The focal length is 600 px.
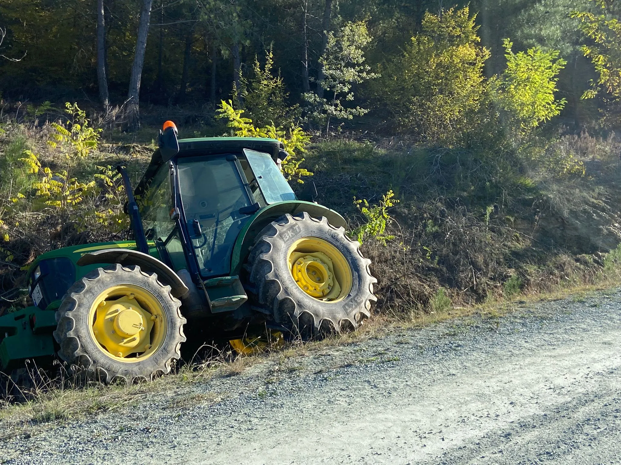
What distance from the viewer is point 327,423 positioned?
12.9ft

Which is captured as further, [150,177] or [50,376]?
[150,177]

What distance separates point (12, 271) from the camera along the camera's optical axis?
8.54 meters

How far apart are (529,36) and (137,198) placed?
62.2ft

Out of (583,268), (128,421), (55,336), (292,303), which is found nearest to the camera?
(128,421)

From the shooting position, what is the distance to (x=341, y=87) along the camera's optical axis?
17.0 metres

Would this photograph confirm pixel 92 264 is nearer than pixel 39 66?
Yes

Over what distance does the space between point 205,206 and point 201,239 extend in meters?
0.40

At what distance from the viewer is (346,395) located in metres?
4.43

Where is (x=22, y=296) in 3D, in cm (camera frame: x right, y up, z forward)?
(-373, -83, 775)

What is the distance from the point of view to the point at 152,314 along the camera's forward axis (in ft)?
17.7

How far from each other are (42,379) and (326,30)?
16.1 m

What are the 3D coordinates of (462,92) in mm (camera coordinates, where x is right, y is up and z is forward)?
(3611, 3330, 14219)

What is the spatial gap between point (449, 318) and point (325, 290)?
5.62 feet

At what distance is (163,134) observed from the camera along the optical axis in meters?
5.86

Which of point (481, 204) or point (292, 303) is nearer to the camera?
point (292, 303)

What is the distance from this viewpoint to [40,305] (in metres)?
6.01

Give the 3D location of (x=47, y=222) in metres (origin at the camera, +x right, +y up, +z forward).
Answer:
(-3.96, 0.16, 8.99)

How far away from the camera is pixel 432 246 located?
10297mm

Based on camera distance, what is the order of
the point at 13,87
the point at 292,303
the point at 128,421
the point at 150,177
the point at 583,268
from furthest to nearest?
the point at 13,87 → the point at 583,268 → the point at 150,177 → the point at 292,303 → the point at 128,421

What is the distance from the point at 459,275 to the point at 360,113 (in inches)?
316

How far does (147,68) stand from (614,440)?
82.7ft

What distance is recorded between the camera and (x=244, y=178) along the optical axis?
21.5 ft
